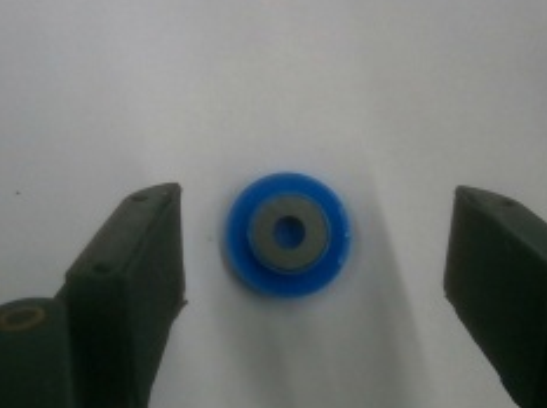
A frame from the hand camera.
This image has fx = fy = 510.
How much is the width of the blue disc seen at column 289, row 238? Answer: 2.9cm or so.
